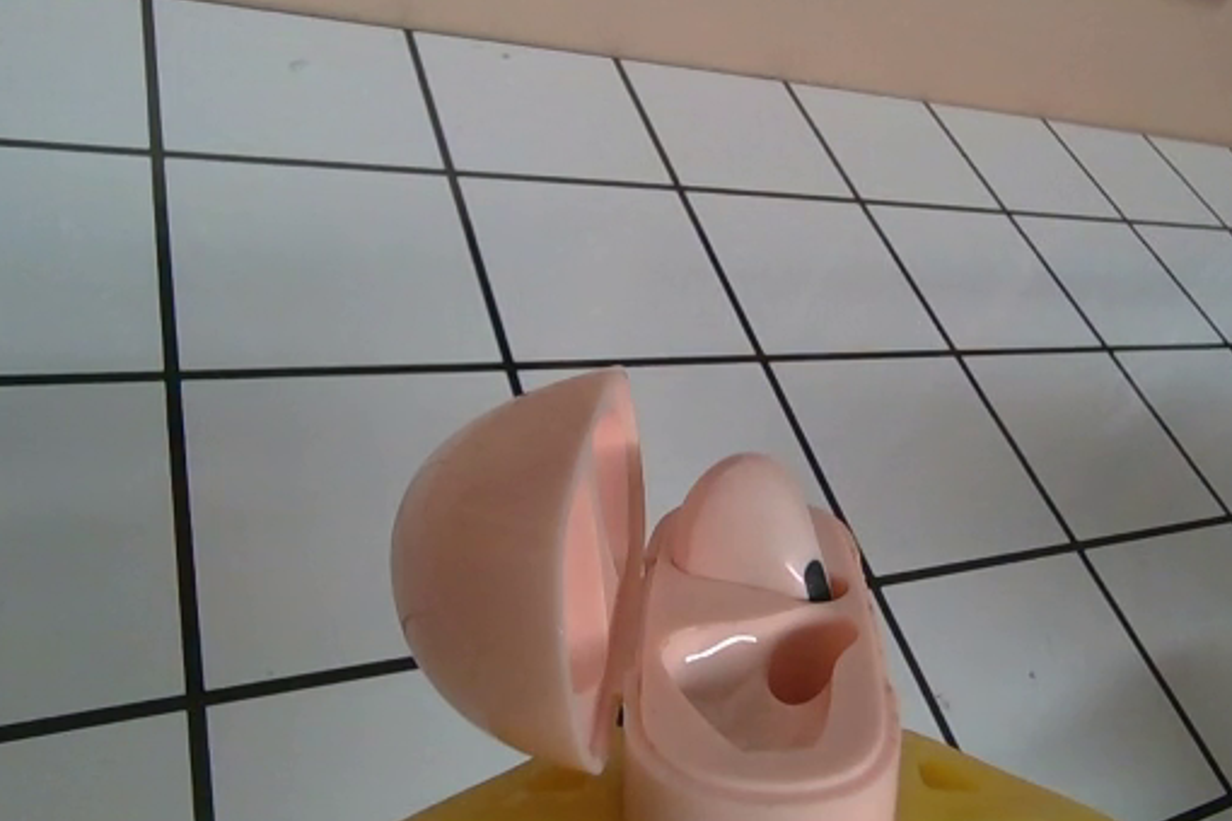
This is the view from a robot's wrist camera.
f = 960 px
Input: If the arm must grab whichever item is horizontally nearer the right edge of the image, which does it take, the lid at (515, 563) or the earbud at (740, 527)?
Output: the earbud
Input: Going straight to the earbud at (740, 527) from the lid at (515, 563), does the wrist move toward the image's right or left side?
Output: right
